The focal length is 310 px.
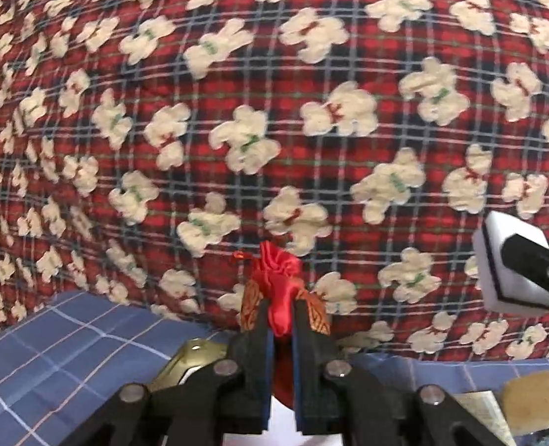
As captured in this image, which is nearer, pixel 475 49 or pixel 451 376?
pixel 475 49

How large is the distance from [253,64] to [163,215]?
20.5 cm

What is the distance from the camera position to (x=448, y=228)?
29.7cm

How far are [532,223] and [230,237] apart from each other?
37.8 cm

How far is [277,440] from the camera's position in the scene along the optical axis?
0.728 feet

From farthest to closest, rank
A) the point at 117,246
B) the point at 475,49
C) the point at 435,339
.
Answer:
the point at 117,246 > the point at 435,339 > the point at 475,49

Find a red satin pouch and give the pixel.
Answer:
(279,290)

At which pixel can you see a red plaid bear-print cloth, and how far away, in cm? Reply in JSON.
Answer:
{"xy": [316, 116], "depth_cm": 29.2}

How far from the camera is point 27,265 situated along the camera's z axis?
0.481 metres

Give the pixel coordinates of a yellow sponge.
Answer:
[531,396]

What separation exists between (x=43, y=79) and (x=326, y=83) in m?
0.460

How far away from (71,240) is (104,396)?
0.306 meters

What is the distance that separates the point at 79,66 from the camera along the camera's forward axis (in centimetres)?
33.4

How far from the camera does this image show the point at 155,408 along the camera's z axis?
0.212ft

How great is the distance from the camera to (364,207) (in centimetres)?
30.6

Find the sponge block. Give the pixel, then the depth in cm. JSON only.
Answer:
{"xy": [496, 241], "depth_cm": 13.8}

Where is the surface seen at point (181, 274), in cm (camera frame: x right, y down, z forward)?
(-12.1, 6.7, 37.8)

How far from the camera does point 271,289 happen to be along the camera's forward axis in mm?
160

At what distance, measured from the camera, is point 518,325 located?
1.040 feet

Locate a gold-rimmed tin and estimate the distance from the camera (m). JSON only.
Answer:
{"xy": [193, 354], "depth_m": 0.299}

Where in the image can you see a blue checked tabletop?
(20, 379)

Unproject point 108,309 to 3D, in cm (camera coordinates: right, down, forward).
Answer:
(-26.6, 13.5, 41.6)
